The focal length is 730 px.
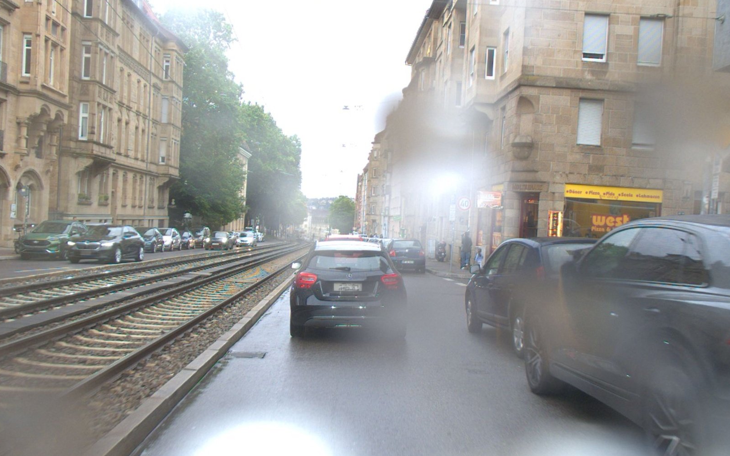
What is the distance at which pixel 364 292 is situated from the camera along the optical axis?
10.4 meters

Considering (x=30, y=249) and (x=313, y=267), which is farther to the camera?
(x=30, y=249)

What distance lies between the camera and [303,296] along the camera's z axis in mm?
10324

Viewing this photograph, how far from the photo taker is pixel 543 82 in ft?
94.6

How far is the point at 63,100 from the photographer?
39.3 metres

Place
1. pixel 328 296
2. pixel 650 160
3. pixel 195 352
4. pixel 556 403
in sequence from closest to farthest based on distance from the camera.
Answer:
pixel 556 403 < pixel 195 352 < pixel 328 296 < pixel 650 160

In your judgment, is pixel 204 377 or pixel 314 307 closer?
pixel 204 377

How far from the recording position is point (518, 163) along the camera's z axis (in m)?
29.3

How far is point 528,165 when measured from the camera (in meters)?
29.1

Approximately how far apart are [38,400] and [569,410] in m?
4.81

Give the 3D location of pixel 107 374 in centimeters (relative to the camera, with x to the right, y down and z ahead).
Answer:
(-252, 136, 714)

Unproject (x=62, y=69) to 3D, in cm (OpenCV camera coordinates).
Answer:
(-1630, -816, 3950)

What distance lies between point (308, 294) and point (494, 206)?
21232 millimetres

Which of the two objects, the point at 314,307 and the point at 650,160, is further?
the point at 650,160

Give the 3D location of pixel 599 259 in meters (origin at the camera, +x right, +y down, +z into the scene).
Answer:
(2.07, 0.26, 6.50)

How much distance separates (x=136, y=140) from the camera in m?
58.2

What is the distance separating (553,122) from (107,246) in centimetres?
1816

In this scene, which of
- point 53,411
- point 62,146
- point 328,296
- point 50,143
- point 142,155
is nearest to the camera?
point 53,411

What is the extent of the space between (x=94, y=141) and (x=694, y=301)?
146ft

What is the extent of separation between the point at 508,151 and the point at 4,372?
2537 centimetres

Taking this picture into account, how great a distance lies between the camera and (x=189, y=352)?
9.01 m

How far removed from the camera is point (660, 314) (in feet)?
15.2

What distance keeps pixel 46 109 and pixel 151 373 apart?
1325 inches
